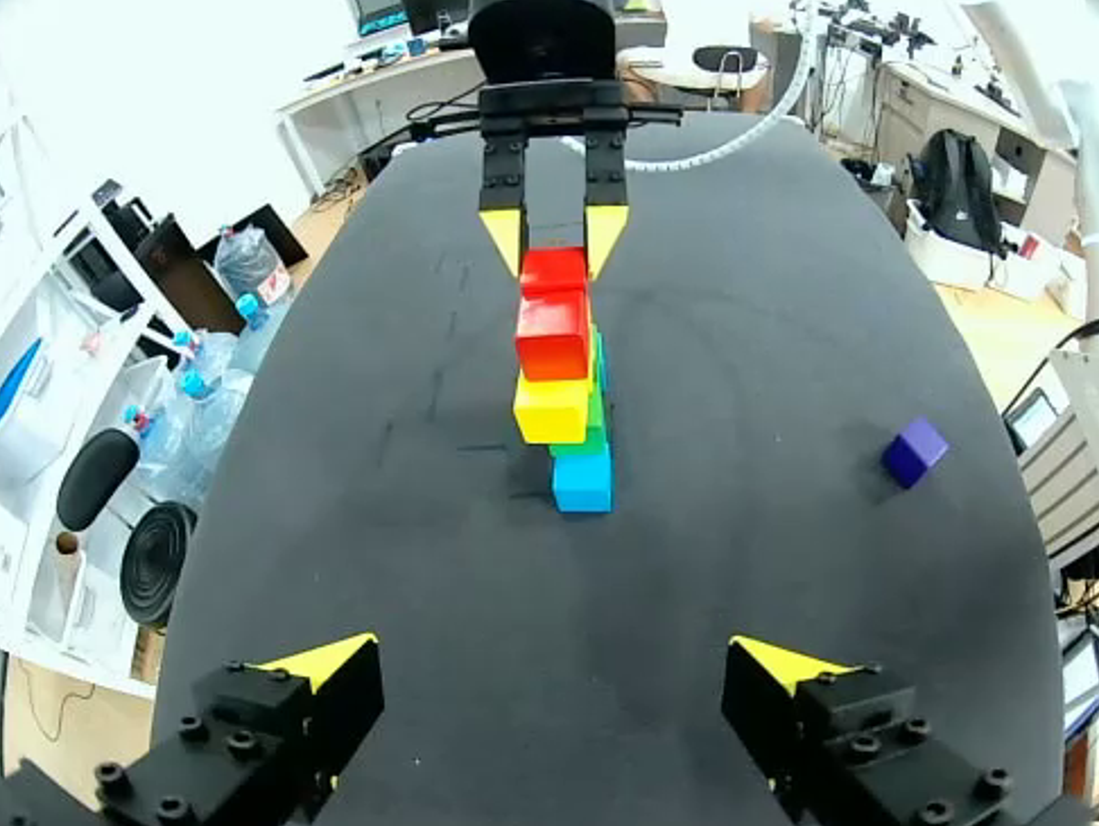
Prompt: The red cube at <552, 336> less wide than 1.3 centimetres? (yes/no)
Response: No

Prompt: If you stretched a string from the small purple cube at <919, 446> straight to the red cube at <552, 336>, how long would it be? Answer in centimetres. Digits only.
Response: 23.5

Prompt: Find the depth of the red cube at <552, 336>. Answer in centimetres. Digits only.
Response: 19.9

